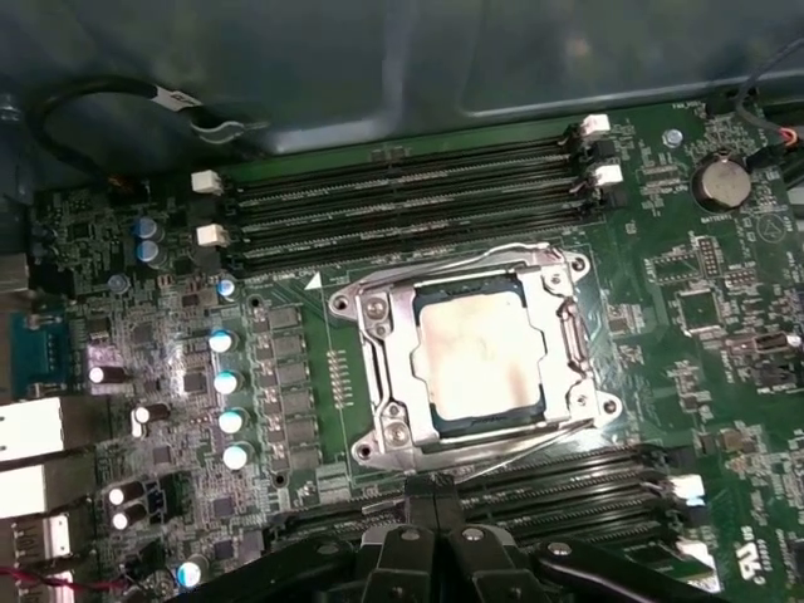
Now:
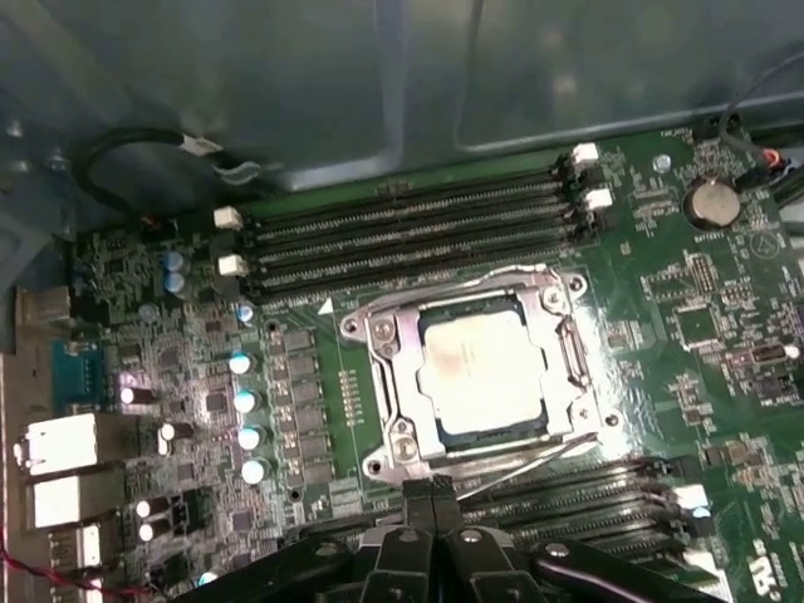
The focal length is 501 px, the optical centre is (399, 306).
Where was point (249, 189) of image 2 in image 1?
[230, 149]
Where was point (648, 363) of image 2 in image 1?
[649, 348]
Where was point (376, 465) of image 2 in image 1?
[365, 450]
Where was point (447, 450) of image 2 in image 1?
[441, 436]
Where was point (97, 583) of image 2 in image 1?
[67, 575]
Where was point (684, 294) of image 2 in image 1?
[687, 277]
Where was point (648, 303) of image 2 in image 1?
[651, 286]
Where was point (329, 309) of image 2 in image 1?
[317, 284]
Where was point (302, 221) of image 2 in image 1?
[288, 188]
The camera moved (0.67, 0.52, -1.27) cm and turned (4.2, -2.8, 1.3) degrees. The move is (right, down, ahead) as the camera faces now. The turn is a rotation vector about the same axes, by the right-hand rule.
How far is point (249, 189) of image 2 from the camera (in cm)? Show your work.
Match in image 1: (230, 149)
Lens distortion: small
With the camera's turn undone = (230, 149) rotated by (-4.2, 2.8, -1.3) degrees = (257, 194)
Parallax in x = 257 − 249 = 8 px, too small to triangulate
Depth by eye ≈ 21.0 cm
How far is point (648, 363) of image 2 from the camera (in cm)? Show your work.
Match in image 1: (649, 348)
Lens distortion: small
With the camera's turn undone = (649, 348) rotated by (-4.2, 2.8, -1.3) degrees = (684, 381)
Parallax in x = 684 − 648 = 36 px
Pixels from centre = 684 − 399 = 285 px
Depth = (focal length × move right − pixels from centre × move ahead) / parallax = (501 × 0.67 − 285 × (-1.27)) / 36 = (335.67 − (-361.95)) / 36 = 697.62 / 36 = 19.4 cm
